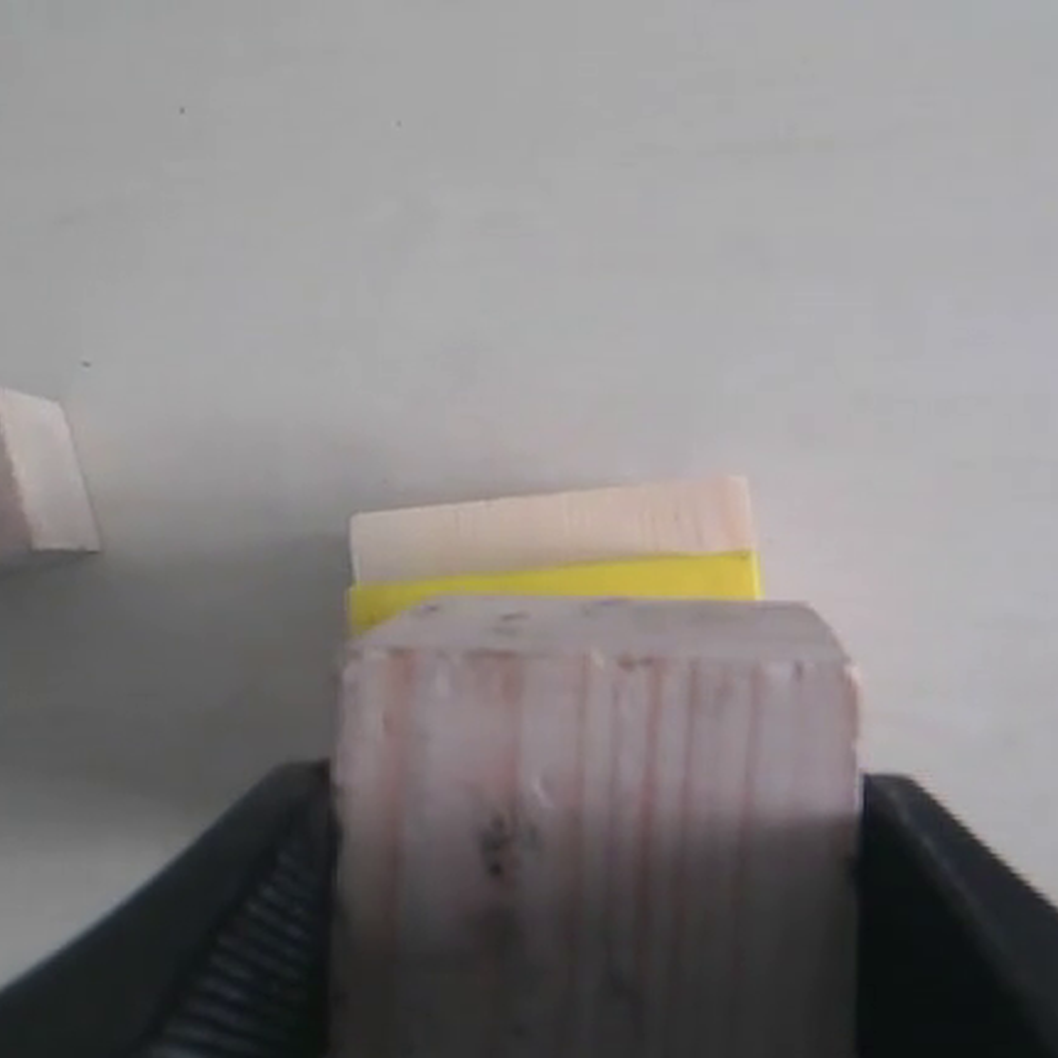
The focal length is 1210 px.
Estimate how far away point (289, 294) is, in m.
0.308
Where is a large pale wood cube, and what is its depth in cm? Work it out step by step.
Pixel: (601, 793)
Edges: (338, 886), (853, 893)
Size in the image = sqrt((853 - 338)^2 + (893 - 886)^2) = 515 px
True size ≈ 4.4 cm
Distance from the camera = focal length * true size / size in the image = 1210 * 4.4 / 515 = 10.3 cm
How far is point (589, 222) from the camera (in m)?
0.313
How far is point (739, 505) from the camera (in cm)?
23.3
